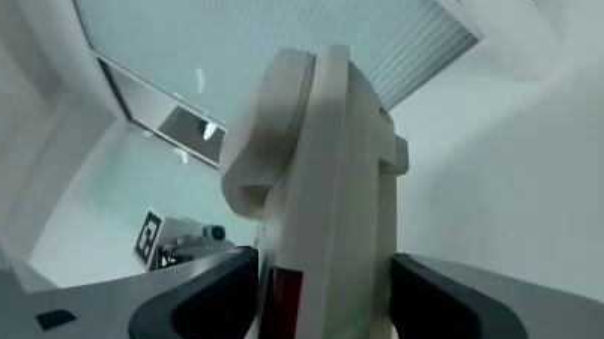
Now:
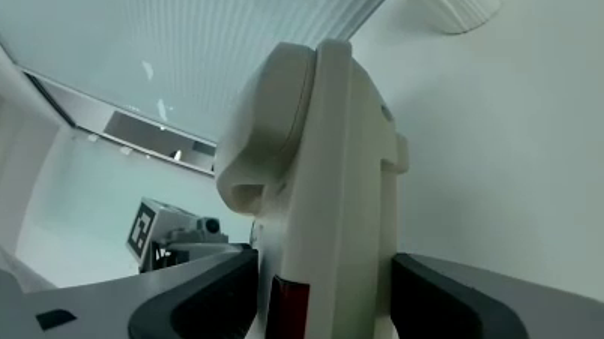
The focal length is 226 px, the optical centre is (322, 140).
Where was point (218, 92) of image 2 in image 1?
hidden
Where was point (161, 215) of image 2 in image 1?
moved
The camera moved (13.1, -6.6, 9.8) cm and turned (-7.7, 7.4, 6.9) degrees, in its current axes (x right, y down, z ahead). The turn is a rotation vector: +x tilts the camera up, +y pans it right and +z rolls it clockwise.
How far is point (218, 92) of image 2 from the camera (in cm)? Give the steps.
In image 1: hidden, so can't triangulate
Depth by eye ≈ 71.4 cm
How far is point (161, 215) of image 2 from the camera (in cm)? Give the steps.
In image 1: it moved, so can't triangulate
Depth by eye ≈ 19.9 cm
